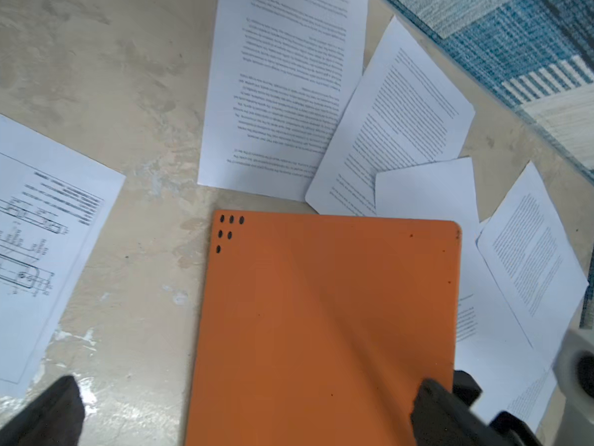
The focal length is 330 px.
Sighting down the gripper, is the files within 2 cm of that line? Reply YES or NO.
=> NO
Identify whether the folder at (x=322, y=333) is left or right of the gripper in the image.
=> Going by the photo, right.
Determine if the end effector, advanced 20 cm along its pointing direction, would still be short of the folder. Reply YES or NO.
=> NO
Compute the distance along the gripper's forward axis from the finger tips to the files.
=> Roughly 37.2 cm ahead of the tips.
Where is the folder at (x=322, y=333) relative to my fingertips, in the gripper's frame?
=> Move 4.7 cm to the right, 8.9 cm down and 11.1 cm forward.
